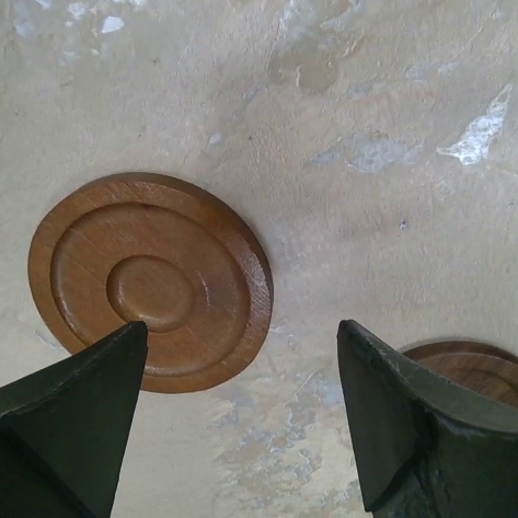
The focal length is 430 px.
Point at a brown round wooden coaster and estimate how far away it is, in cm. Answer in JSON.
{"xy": [139, 246], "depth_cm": 18.0}
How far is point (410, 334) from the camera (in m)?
0.20
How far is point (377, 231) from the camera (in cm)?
17.5
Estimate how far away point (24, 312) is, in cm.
21.2
